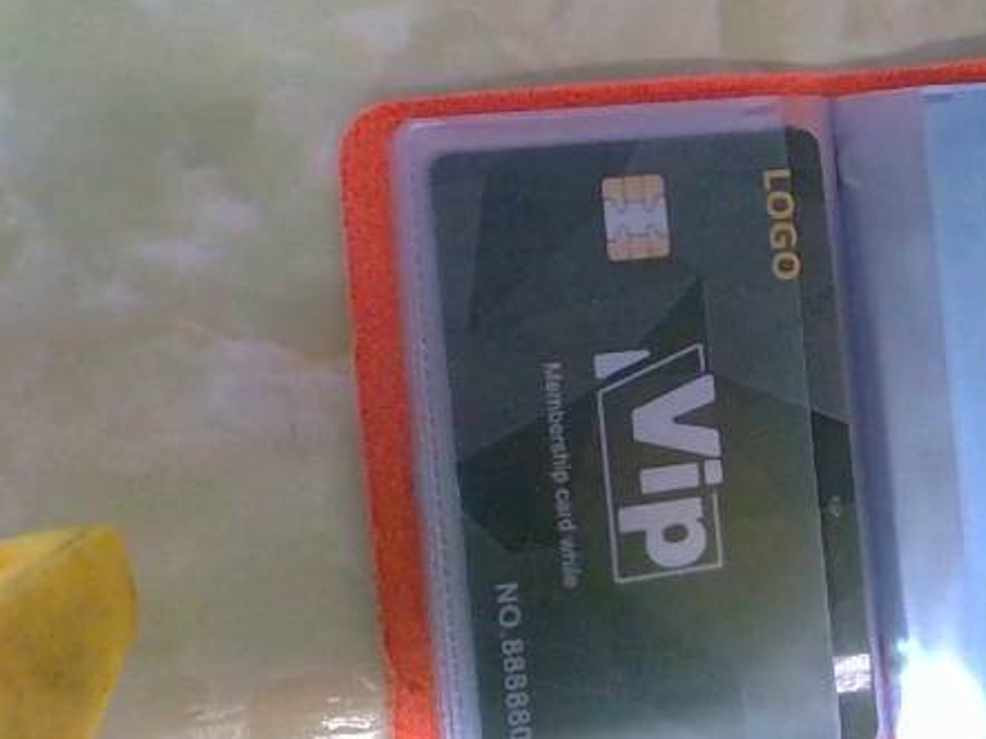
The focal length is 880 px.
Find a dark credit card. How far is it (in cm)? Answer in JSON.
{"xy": [659, 545], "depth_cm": 11.6}
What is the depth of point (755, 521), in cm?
11.8
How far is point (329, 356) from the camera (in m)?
0.12
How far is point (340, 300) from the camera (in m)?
0.12
